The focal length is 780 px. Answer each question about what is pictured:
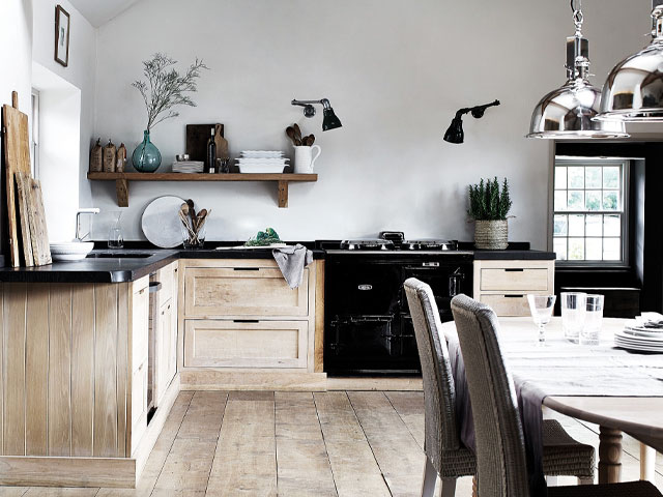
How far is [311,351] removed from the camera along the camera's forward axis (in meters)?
4.99

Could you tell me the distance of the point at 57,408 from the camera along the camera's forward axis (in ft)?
10.5

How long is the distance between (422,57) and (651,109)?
3.79m

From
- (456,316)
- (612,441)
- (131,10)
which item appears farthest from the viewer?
(131,10)

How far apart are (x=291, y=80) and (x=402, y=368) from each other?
2153mm

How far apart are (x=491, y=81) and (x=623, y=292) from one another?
193 centimetres

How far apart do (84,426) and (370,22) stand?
11.7ft

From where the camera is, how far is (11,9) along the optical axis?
369 centimetres

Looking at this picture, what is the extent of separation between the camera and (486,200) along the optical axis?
18.1ft

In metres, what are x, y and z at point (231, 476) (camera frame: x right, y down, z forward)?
(-0.43, 0.97, 3.34)

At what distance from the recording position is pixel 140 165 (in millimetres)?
5332

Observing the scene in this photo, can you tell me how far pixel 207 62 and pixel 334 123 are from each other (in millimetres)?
1056

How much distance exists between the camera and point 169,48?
5.52m

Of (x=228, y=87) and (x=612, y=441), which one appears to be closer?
(x=612, y=441)

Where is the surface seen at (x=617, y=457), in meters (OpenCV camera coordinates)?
(0.90, 0.65, 2.46)

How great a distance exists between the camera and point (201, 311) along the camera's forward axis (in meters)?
4.93

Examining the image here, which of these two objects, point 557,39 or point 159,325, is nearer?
point 159,325

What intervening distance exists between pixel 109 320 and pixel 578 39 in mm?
2115

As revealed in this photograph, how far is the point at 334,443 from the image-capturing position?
12.6 feet

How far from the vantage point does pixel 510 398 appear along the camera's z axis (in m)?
1.79

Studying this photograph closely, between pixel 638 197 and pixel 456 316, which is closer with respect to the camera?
pixel 456 316

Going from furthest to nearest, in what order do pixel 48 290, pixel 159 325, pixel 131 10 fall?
pixel 131 10, pixel 159 325, pixel 48 290

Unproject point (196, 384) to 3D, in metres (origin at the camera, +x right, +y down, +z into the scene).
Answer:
(-0.86, 0.86, 4.97)
